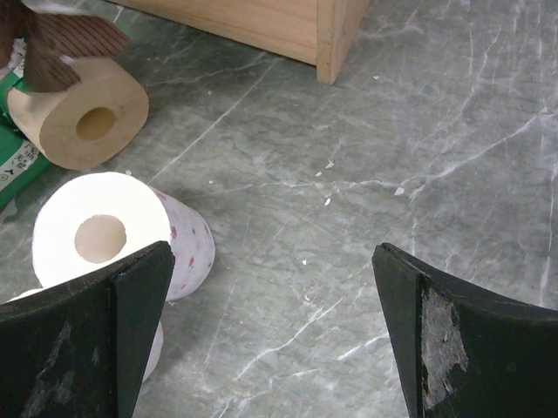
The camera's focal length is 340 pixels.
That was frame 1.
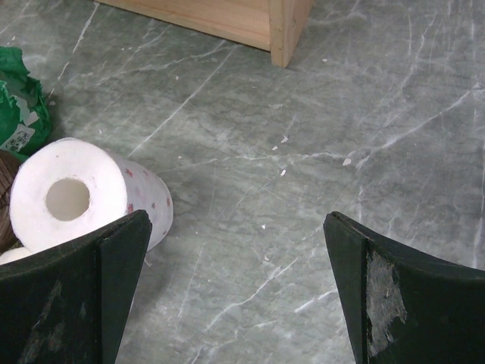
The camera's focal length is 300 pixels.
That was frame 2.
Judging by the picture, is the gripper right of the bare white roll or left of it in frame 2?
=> right
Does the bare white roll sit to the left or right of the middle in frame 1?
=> left
